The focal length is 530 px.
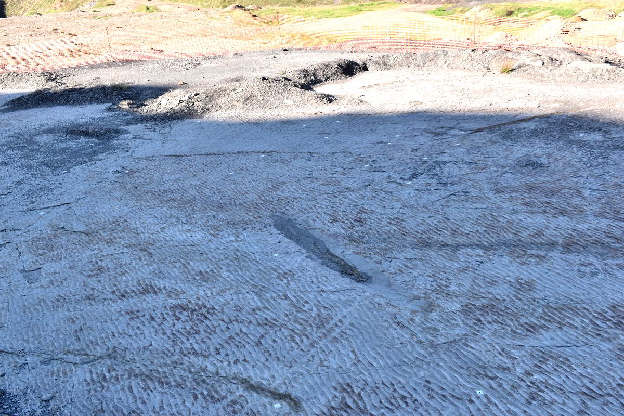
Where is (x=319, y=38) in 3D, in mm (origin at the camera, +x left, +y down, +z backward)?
(-241, -5808, -18016)

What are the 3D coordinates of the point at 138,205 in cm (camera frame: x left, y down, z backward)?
(180, -2, -544)

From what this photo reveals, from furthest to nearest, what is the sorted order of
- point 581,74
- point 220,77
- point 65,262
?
point 220,77
point 581,74
point 65,262

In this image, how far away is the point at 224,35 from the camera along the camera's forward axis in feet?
68.8

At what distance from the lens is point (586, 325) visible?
3.12 metres

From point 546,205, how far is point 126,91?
29.5ft

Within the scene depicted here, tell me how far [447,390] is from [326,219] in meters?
2.24

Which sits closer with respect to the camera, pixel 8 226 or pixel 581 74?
pixel 8 226

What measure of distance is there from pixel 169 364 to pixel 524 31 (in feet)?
52.0

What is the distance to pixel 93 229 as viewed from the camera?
4996 millimetres

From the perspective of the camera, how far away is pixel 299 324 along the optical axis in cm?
336

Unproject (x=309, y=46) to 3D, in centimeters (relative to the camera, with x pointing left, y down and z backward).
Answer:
(7, -494, -1606)

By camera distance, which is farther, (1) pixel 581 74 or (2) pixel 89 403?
(1) pixel 581 74

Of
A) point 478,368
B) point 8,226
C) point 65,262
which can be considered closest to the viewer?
point 478,368

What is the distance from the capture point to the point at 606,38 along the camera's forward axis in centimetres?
1353

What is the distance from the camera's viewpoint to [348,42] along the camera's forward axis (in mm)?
15969

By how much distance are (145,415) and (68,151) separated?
5.78 meters

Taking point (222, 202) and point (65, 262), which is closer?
point (65, 262)

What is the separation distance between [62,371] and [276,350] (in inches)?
50.7

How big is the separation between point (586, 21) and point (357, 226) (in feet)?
50.2

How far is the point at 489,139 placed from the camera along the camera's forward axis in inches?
248

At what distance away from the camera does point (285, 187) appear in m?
5.53

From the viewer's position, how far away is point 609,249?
3844 mm
